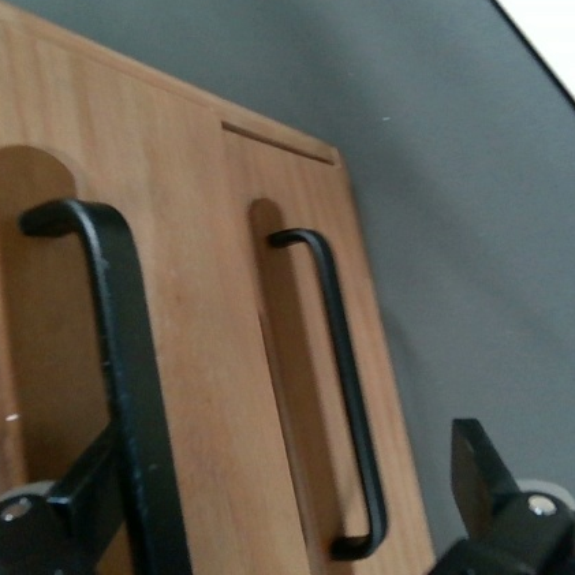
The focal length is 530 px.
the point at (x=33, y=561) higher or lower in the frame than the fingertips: Lower
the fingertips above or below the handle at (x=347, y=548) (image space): Above
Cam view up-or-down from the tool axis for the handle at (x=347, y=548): Down
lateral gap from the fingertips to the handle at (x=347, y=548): 2.1 centimeters right
